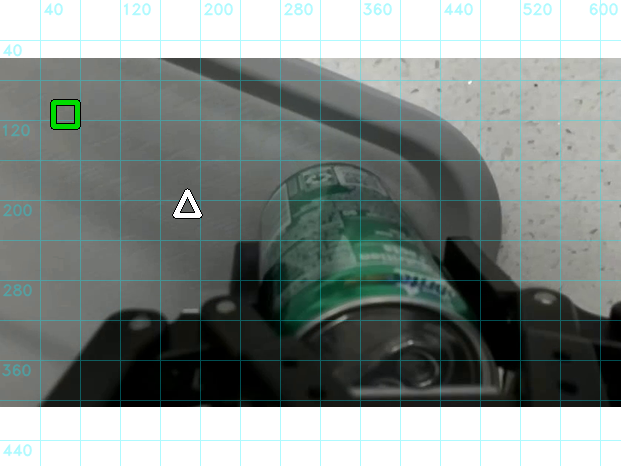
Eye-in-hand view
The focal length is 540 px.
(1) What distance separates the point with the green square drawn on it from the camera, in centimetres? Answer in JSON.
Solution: {"estimate_cm": 20.1}
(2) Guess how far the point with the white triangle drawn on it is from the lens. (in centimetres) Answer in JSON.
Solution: {"estimate_cm": 21.9}
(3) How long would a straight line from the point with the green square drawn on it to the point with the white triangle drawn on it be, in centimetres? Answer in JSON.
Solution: {"estimate_cm": 5.9}
